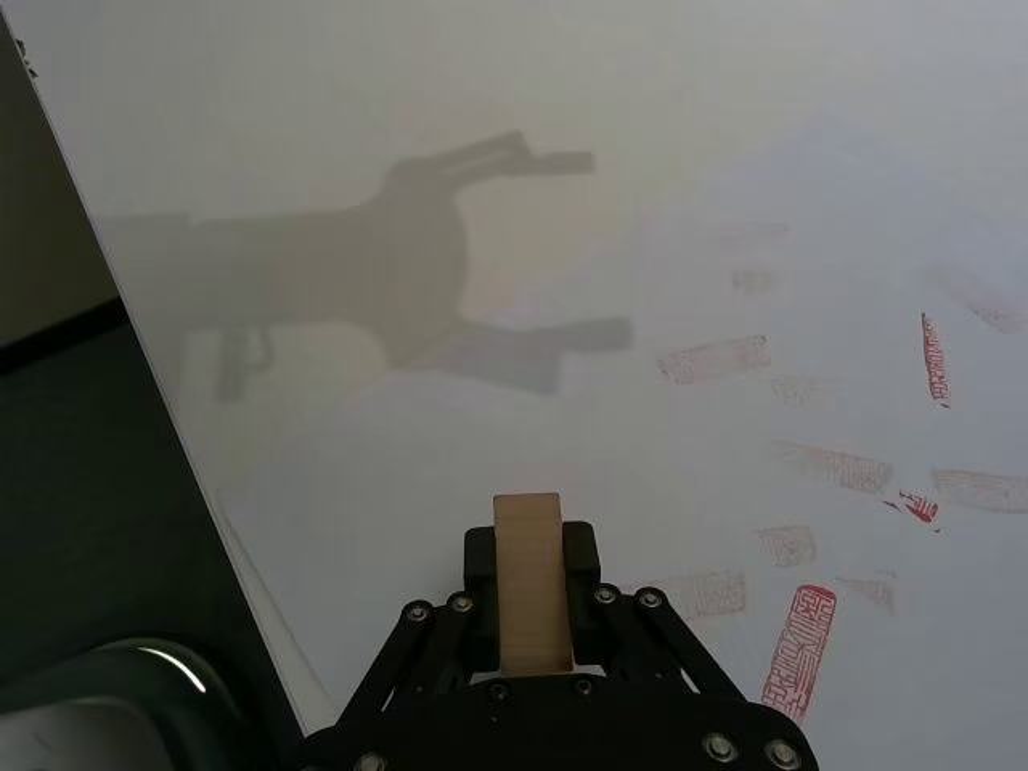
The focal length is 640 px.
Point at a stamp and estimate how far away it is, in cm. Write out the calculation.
Location: (791, 681)
Edge pixels: (778, 645), (821, 658)
Size in the image = √((821 - 778)² + (658 - 645)²) = 45 px
Physical size ≈ 1.2 cm
Distance from the camera = focal length · physical size / size in the image = 640 · 1.2 / 45 = 17.1 cm
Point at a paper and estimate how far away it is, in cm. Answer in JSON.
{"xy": [819, 252], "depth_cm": 23.7}
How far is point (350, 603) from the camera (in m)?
0.19
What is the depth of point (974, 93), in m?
0.27
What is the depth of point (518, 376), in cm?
21.9
